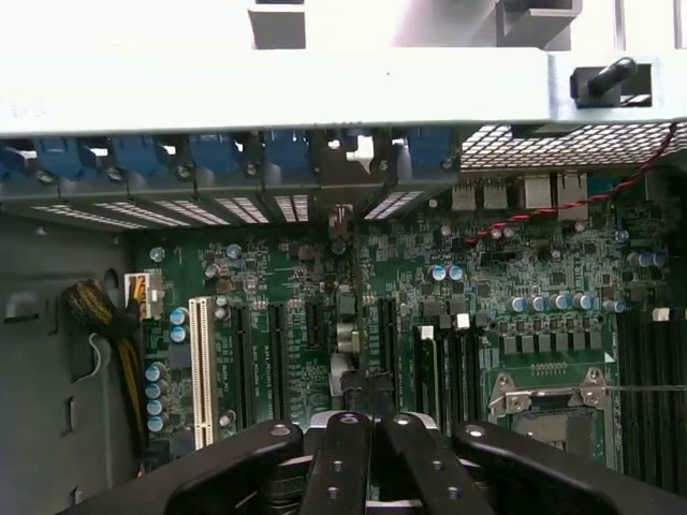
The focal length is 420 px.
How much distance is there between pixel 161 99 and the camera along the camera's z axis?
0.286ft

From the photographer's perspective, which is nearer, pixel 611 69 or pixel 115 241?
pixel 611 69

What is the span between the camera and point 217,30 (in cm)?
25.3

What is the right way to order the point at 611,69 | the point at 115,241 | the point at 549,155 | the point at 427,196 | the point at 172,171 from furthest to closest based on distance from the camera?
1. the point at 115,241
2. the point at 549,155
3. the point at 427,196
4. the point at 172,171
5. the point at 611,69

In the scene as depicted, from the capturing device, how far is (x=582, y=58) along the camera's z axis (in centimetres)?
9.5

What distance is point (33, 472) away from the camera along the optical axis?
0.151 metres

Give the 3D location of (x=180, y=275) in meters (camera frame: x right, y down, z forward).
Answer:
(-0.089, 0.007, 0.233)

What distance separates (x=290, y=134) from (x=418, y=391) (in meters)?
0.174

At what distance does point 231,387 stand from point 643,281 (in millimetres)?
250

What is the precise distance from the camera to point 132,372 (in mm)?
216

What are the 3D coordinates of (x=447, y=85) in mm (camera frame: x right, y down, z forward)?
(23, -39, 92)

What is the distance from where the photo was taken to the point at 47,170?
11.5cm

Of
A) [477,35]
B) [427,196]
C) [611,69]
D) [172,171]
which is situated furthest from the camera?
[477,35]

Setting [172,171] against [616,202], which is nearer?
[172,171]

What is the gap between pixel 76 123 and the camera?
0.086 metres

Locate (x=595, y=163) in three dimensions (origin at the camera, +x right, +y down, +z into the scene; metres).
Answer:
(0.127, -0.050, 0.210)

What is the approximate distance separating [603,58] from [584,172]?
140 millimetres

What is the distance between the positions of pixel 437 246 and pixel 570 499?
0.560 feet

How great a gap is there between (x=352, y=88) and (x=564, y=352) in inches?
8.74

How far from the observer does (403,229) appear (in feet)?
0.794

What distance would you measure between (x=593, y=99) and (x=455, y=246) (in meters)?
0.152

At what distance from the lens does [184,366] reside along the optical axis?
22.8 centimetres

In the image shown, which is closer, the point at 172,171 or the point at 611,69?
the point at 611,69
